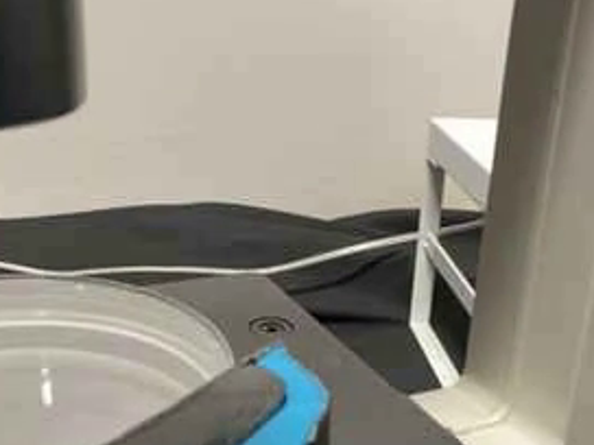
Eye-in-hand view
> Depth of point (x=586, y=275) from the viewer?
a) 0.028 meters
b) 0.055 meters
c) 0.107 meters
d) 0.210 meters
d
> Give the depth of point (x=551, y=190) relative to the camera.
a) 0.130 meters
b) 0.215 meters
b
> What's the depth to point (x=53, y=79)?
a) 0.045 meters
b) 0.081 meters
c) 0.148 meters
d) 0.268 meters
c
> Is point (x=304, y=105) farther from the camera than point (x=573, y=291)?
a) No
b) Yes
b
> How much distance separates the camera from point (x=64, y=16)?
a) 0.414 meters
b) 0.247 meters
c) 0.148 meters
c
